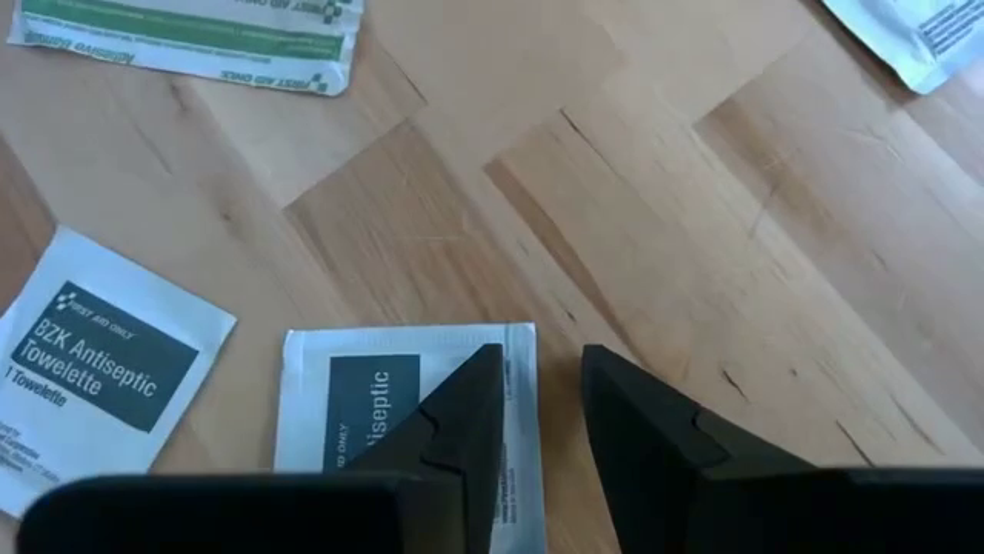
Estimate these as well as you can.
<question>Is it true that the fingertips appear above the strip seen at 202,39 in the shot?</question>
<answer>No.</answer>
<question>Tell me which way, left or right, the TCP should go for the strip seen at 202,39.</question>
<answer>Left!</answer>
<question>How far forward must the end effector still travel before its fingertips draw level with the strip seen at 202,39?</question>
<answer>0.034 m along the approach axis.</answer>
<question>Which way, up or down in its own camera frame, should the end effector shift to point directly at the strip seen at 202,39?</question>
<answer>Needs to go up.</answer>
